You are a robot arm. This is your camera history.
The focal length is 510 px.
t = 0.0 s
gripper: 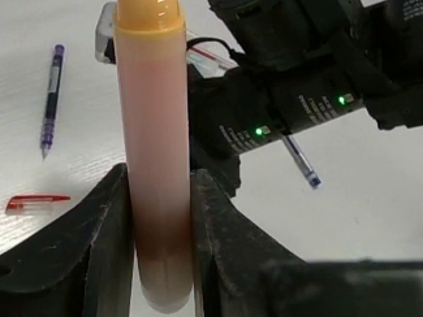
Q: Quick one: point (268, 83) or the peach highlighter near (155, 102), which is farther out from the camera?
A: That would be point (268, 83).
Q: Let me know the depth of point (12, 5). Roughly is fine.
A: It's roughly 48 cm from the lens.
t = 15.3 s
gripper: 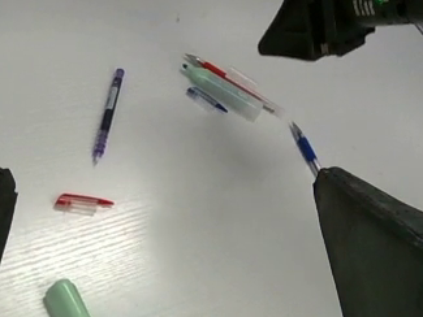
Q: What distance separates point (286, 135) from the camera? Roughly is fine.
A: Roughly 60 cm from the viewpoint.
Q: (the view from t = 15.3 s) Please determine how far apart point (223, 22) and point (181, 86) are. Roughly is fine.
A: approx 14 cm
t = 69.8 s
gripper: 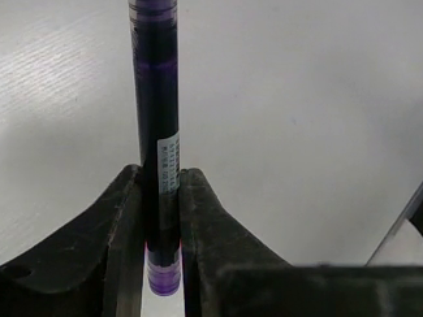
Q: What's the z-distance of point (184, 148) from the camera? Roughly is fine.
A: Maybe 42 cm.
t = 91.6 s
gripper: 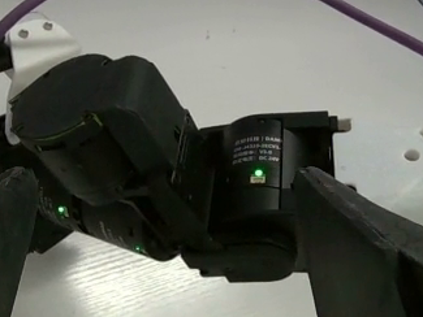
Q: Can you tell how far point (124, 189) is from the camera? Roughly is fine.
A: Around 24 cm.
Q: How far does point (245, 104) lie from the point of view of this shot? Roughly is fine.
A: It's 59 cm away.
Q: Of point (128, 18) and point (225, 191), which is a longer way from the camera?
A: Point (128, 18) is farther.
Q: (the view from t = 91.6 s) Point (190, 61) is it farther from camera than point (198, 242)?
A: Yes.
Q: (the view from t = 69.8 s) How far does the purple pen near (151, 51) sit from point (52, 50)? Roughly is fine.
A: 32 cm or so.
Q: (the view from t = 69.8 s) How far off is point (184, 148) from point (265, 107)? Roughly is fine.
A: Around 10 cm, point to point.
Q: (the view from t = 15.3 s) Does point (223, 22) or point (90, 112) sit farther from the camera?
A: Point (223, 22) lies farther out.
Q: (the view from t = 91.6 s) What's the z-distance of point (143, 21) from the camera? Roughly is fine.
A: Estimated at 60 cm.
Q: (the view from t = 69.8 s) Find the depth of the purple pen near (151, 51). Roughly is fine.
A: It's about 10 cm away.
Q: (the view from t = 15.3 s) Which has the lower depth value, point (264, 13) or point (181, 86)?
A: Point (181, 86) is in front.
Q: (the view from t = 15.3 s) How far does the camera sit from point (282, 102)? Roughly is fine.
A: Somewhere near 62 cm.
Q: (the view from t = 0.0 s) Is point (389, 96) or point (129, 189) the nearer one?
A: Point (129, 189) is nearer the lens.
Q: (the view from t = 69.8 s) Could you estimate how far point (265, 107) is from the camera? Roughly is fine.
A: Estimated at 48 cm.
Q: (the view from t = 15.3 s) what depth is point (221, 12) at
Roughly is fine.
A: Looks like 66 cm.
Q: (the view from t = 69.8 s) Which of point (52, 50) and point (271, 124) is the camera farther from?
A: Probably point (271, 124).
